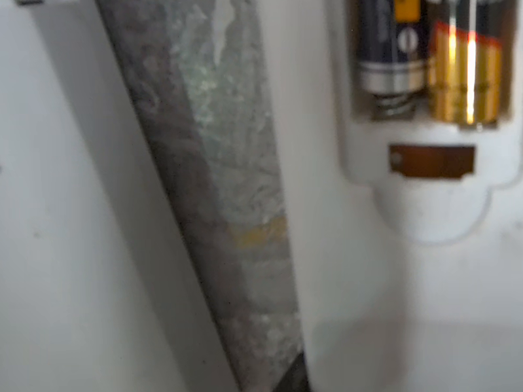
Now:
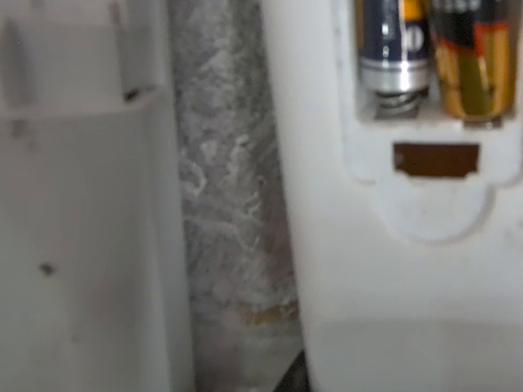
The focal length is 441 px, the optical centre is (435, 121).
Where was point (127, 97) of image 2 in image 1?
[22, 2]
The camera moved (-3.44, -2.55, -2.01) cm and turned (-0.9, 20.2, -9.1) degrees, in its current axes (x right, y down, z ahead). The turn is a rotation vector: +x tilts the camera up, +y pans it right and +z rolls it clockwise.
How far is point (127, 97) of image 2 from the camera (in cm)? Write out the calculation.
Match in image 1: (22, 2)
Lens distortion: small, but non-square pixels can throw off triangulation
Depth by eye ≈ 6.0 cm
